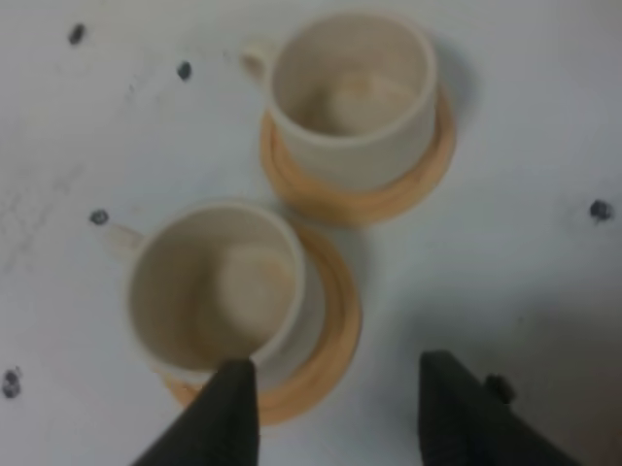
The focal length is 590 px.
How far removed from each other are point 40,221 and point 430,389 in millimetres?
186

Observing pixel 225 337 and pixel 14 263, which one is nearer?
pixel 225 337

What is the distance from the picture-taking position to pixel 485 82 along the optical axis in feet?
0.75

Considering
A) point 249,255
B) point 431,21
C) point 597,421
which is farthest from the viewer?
point 431,21

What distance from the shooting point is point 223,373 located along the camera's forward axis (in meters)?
0.11

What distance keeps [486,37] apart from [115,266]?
0.553 ft

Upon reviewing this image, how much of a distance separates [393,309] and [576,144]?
0.290ft

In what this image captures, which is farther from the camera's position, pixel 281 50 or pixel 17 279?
pixel 17 279

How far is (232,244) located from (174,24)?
11.9 cm

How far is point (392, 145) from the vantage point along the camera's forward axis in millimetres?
184

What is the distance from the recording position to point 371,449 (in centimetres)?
18.6

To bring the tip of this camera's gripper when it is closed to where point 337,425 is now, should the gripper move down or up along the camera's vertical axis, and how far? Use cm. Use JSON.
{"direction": "down", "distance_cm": 3.1}

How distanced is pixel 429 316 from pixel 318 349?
0.04 metres

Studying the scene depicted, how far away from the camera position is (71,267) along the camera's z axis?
227 mm

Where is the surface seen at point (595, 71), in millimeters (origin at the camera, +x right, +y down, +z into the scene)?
(105, -60, 222)

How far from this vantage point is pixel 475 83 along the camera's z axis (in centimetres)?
22.8

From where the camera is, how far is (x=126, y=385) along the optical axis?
8.12 inches

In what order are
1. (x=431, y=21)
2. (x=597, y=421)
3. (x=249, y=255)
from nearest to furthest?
(x=597, y=421) → (x=249, y=255) → (x=431, y=21)

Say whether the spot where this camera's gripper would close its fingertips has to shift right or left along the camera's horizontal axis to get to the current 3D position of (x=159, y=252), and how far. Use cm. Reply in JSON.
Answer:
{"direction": "left", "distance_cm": 5.0}

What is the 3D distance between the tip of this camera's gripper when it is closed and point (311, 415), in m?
0.08

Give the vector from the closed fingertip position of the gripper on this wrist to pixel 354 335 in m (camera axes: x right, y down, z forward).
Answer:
(0.011, 0.004, 0.077)

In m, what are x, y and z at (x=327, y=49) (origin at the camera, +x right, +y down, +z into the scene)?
(0.005, -0.065, 0.209)

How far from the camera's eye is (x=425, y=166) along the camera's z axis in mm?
213

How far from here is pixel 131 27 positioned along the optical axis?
266mm

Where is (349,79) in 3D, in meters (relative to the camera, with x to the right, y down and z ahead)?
(0.014, -0.058, 0.223)
